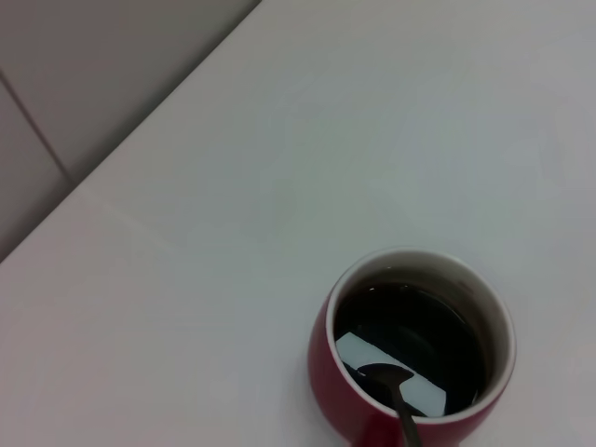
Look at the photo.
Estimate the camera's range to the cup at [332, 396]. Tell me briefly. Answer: Relative to the camera, the cup at [332, 396] sits at a depth of 9.9 in.
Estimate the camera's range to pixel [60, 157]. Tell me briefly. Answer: Relative to the camera, pixel [60, 157] sits at a depth of 14.4 in.
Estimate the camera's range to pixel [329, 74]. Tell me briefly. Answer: Relative to the camera, pixel [329, 74] sits at a depth of 16.7 in.
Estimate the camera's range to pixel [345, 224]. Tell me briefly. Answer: Relative to the camera, pixel [345, 224] sits at a depth of 14.4 in.
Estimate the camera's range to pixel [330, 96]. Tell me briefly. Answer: Relative to the camera, pixel [330, 96] sits at a depth of 16.3 in.
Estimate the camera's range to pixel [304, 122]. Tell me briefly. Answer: Relative to the camera, pixel [304, 122] sits at a depth of 15.9 in.
